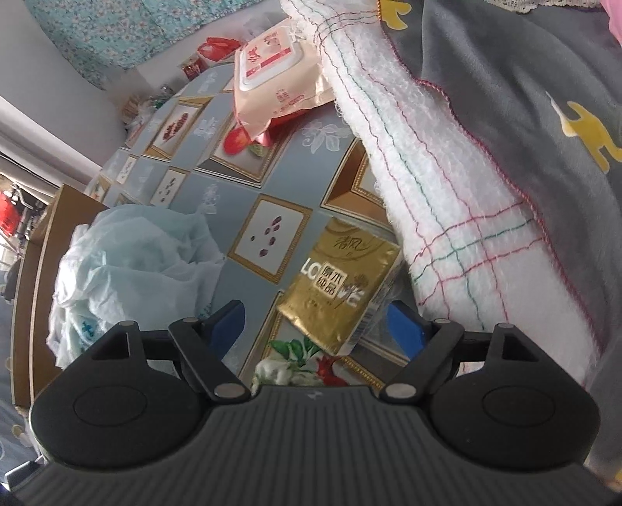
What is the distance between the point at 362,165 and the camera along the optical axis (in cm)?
24.9

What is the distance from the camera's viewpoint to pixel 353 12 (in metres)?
0.23

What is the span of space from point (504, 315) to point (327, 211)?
17.0 centimetres

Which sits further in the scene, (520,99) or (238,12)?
(238,12)

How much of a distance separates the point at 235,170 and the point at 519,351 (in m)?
0.33

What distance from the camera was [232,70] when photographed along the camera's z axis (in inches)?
17.87

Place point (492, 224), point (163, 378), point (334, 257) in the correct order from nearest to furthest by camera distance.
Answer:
point (163, 378), point (492, 224), point (334, 257)

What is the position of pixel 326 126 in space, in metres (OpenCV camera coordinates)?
(0.011, -0.132, 0.282)

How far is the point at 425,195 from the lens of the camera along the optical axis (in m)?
0.16

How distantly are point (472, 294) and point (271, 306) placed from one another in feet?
0.53

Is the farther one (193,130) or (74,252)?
(193,130)

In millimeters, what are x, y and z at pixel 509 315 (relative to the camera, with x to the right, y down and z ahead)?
(94, 30, 118)

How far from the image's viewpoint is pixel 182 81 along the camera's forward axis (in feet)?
4.55

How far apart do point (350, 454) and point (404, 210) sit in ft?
0.49

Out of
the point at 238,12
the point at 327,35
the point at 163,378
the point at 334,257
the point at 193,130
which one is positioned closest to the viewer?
the point at 163,378

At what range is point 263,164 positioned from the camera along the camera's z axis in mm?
308

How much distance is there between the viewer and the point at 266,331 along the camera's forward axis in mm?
230

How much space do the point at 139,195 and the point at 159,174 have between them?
0.06 meters

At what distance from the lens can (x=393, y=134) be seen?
18.0cm

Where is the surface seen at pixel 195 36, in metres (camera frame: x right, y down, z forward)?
(-0.673, -1.208, 1.183)

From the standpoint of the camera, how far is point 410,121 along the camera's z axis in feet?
0.57

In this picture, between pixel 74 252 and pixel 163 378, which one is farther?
pixel 74 252

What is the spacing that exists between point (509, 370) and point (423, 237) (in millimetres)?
105
